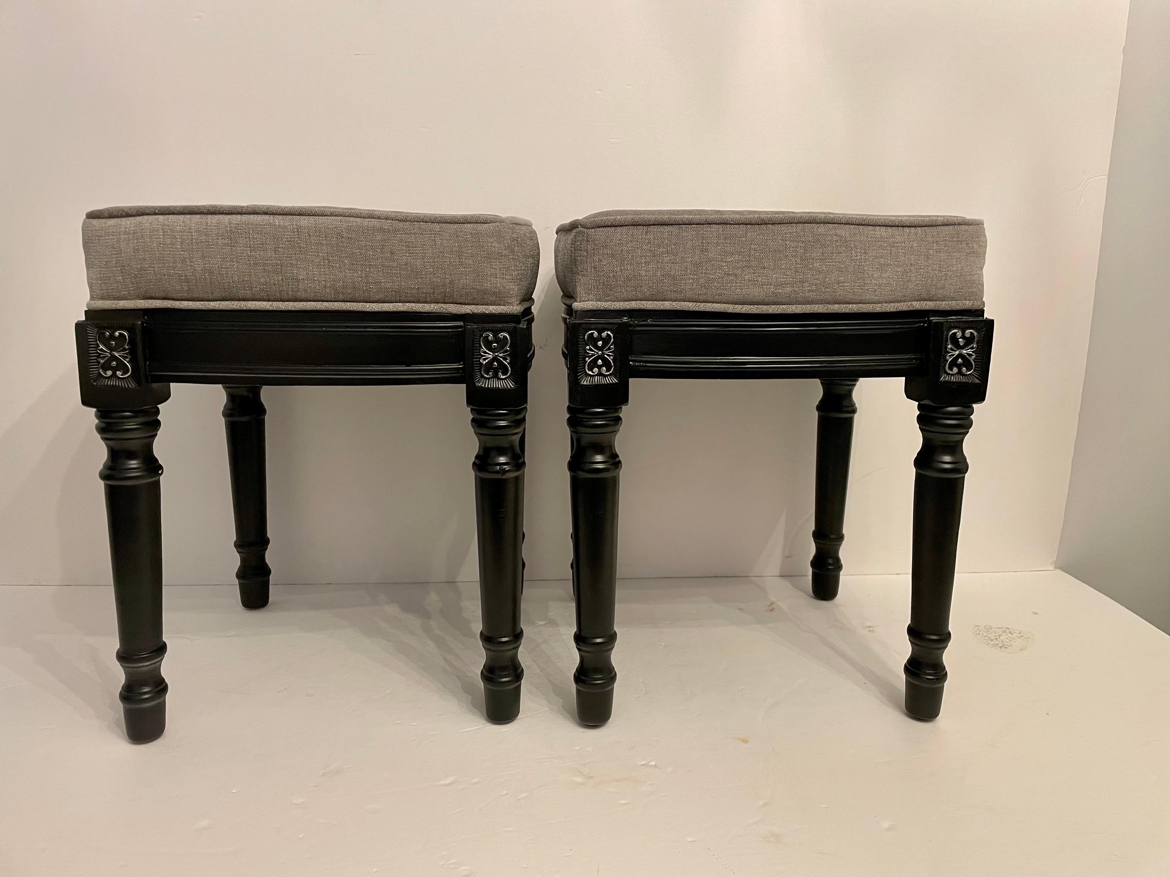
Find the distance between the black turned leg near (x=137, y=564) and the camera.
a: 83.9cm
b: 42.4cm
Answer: a
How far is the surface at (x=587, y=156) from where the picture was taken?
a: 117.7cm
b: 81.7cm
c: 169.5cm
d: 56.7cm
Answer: a
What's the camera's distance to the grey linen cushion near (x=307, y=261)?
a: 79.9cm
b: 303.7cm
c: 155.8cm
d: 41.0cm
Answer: a
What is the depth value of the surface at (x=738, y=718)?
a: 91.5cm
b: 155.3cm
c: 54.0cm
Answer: a
